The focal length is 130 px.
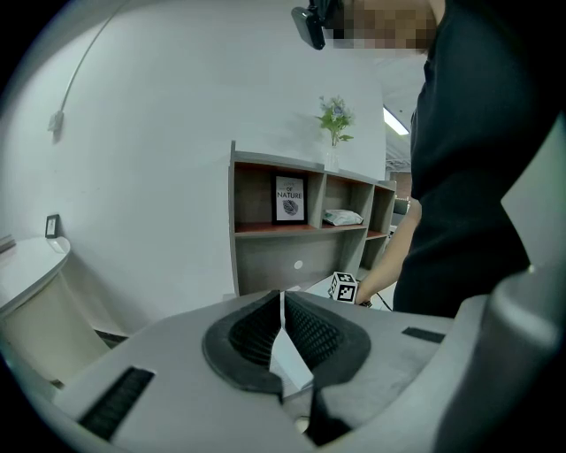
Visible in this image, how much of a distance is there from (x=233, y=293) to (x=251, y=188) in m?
0.470

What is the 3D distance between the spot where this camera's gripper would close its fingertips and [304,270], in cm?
61.3

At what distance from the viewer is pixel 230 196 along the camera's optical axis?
1.127 ft

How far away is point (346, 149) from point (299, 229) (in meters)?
0.505

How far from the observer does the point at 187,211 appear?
41.0 cm

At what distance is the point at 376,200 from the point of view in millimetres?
760

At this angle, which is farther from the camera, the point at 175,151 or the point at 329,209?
the point at 329,209

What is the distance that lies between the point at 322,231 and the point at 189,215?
0.490 meters

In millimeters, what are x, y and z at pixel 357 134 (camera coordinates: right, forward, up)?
(416, 601, 522)

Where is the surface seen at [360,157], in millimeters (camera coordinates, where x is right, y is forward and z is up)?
(435, 643, 391)

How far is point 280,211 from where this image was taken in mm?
510

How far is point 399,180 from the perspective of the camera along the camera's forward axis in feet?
14.275

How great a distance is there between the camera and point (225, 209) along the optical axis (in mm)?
461

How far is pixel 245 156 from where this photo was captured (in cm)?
43.6

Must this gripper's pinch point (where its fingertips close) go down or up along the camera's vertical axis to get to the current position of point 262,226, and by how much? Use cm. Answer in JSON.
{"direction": "up", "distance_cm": 5.7}

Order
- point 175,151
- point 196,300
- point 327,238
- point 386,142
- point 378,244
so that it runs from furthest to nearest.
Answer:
point 386,142
point 378,244
point 327,238
point 196,300
point 175,151

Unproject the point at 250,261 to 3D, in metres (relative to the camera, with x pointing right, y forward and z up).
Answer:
(-0.141, 0.560, -0.149)

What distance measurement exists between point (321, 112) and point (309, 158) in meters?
0.253

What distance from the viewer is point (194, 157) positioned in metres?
0.376

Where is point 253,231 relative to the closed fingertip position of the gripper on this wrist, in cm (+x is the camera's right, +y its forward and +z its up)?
(-10.1, 29.9, 4.0)

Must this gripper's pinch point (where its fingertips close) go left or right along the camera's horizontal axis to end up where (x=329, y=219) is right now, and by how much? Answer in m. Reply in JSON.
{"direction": "right", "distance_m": 0.195}

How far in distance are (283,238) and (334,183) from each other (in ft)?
1.212

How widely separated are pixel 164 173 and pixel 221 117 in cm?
28.1

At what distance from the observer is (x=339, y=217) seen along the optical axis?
54.9cm

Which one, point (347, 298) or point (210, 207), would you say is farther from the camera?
point (210, 207)

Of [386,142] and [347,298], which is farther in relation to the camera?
[386,142]

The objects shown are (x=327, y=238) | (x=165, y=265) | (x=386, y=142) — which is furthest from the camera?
(x=386, y=142)
